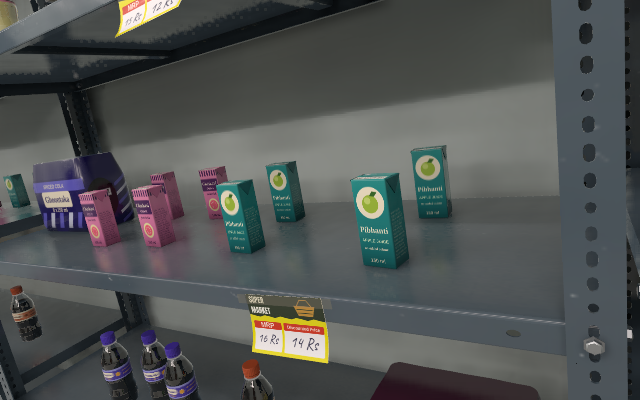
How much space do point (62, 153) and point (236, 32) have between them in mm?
839

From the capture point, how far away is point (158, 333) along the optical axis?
124.6 cm

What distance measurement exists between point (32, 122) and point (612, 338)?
1625 mm

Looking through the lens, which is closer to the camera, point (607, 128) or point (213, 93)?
point (607, 128)

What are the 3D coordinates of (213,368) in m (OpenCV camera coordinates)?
(-0.259, 0.409, 1.018)

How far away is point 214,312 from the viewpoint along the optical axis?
1.173 metres

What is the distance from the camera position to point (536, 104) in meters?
0.643

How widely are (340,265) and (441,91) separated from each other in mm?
376

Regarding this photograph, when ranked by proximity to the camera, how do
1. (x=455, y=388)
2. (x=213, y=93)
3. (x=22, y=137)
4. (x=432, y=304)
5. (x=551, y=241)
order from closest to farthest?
(x=432, y=304)
(x=551, y=241)
(x=455, y=388)
(x=213, y=93)
(x=22, y=137)

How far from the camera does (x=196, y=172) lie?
41.66 inches

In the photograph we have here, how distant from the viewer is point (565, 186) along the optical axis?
0.293m

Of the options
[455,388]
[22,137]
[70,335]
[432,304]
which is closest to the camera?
[432,304]

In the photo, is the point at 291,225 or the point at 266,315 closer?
the point at 266,315

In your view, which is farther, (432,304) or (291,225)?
(291,225)

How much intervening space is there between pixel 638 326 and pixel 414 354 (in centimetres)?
39.6

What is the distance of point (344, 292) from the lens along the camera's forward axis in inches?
17.08

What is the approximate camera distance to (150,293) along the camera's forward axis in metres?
0.590

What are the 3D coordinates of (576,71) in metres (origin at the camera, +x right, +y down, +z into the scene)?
(0.166, -0.083, 0.272)

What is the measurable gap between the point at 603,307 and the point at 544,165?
1.345 ft

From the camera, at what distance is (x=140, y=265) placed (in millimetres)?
643

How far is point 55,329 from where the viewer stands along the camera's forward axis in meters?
1.311

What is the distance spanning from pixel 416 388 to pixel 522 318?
30.2cm

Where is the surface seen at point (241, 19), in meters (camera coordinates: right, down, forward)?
(-0.146, -0.335, 0.779)
